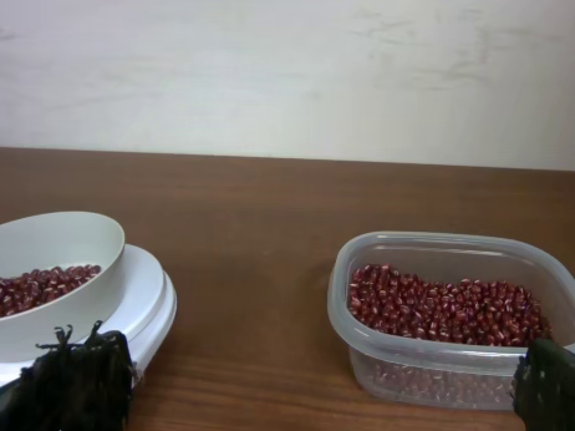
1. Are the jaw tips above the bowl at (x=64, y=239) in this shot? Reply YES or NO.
NO
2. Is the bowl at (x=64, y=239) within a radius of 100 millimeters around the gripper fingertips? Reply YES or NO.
NO
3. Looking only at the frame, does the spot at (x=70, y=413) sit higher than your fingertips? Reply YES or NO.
NO
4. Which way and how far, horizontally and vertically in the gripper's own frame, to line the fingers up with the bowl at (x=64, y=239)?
left: 212 millimeters, down: 84 millimeters
